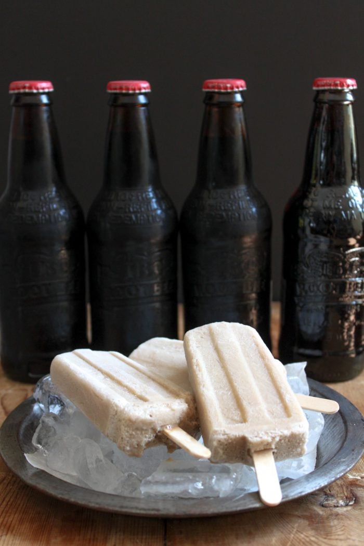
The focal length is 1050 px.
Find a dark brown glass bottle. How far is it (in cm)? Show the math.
Position in the image: (131, 231)
Endpoints: (129, 80), (131, 349)
Size in pixels = √((131 − 129)² + (349 − 80)²) = 269 px
Real size ≈ 18.6 cm
Depth = focal length × real size ÷ size in pixels = 1050 × 18.6 ÷ 269 = 72.6 cm
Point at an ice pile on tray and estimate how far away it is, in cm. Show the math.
Position in the image: (156, 465)
Endpoints: (25, 454), (313, 463)
Size in pixels = √((313 − 25)² + (463 − 454)²) = 288 px
Real size ≈ 15.7 cm
Depth = focal length × real size ÷ size in pixels = 1050 × 15.7 ÷ 288 = 57.2 cm
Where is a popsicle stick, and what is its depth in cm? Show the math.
Position in the image: (267, 477)
Endpoints: (262, 449), (273, 505)
Size in pixels = √((273 − 262)² + (505 − 449)²) = 57 px
Real size ≈ 2.9 cm
Depth = focal length × real size ÷ size in pixels = 1050 × 2.9 ÷ 57 = 53.4 cm
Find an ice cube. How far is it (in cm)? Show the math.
Position in the image: (189, 479)
Endpoints: (141, 482), (236, 478)
Size in pixels = √((236 − 141)² + (482 − 478)²) = 95 px
Real size ≈ 5.0 cm
Depth = focal length × real size ÷ size in pixels = 1050 × 5.0 ÷ 95 = 55.3 cm
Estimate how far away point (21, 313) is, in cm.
73.6
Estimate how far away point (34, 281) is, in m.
0.729
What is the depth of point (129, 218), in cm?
71.9
